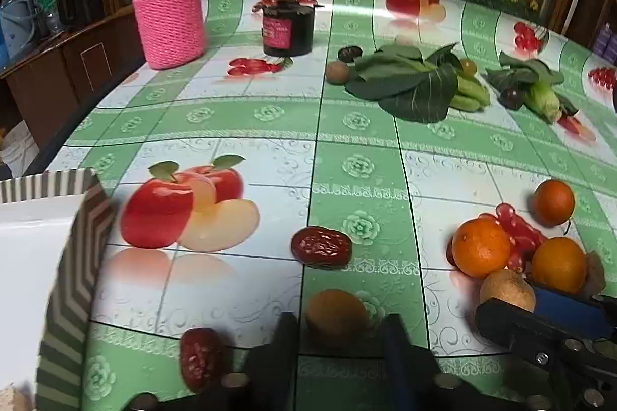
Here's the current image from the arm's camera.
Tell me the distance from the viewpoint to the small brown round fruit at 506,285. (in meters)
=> Roughly 0.124 m.
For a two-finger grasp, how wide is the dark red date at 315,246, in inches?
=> roughly 0.7 in
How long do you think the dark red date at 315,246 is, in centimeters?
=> 2.8 cm end to end.
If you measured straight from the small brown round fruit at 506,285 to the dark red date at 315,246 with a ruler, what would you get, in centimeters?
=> About 8.8 cm.
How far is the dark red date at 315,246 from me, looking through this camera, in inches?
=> The dark red date at 315,246 sits about 5.5 in away.
